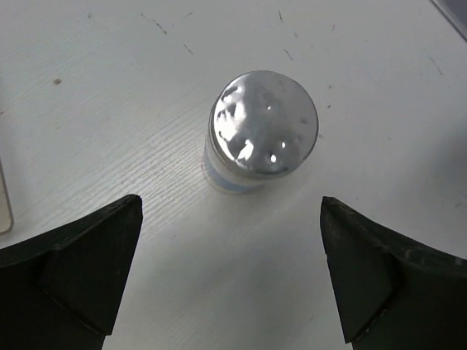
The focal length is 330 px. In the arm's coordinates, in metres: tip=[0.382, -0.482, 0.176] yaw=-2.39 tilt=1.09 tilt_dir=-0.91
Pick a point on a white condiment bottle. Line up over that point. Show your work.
White condiment bottle: at (264, 127)
Where the gripper would land: (207, 218)
Offset right in the image ≈ 0.018 m
Offset up in the image ≈ 0.040 m
Image right, in the arm's axes = (cos(yaw), sin(yaw)) = (cos(-2.39), sin(-2.39)) = (-0.731, -0.683)
Image up, in the arm's axes = (-sin(yaw), cos(yaw)) = (0.683, -0.731)
Move = offset right * image right + offset up * image up = 0.018 * (-0.731, -0.683) + 0.040 * (0.683, -0.731) = (0.014, -0.042) m
Target = tip + move = (0.382, -0.482) + (0.014, -0.042) = (0.396, -0.524) m
Distance to move = sqrt(0.014^2 + (-0.042)^2) = 0.044 m
Lined up before moving (within 0.02 m)? 0.044 >= 0.02, so no
